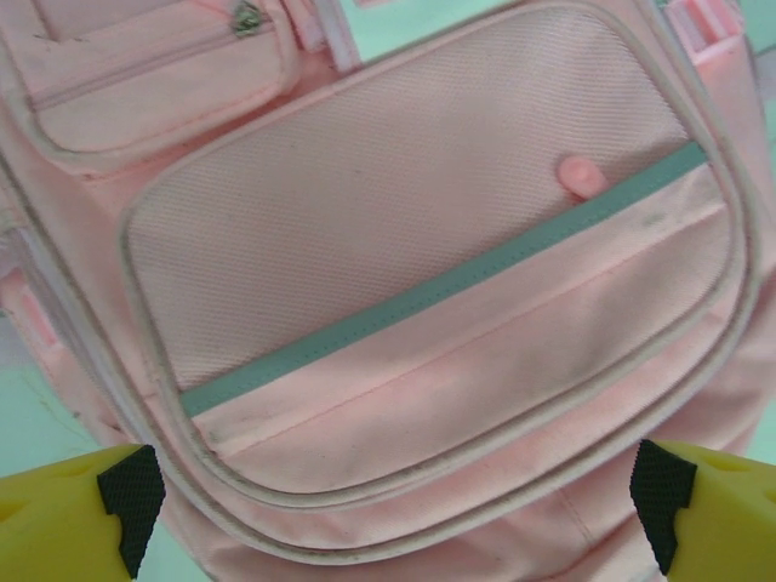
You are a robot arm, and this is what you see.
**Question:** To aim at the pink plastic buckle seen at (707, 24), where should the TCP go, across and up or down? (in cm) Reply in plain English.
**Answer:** Lining the jaws up with the pink plastic buckle seen at (707, 24) requires a translation of 14.0 cm right and 8.8 cm up.

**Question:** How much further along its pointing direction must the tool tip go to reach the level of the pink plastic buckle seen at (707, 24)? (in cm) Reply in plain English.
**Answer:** Moving straight along its axis, the tool tip reaches the level of the pink plastic buckle seen at (707, 24) after 17.4 cm.

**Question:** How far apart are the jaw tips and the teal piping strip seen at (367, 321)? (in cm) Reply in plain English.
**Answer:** The straight-line distance between the gripper tips and the teal piping strip seen at (367, 321) is 8.2 cm.

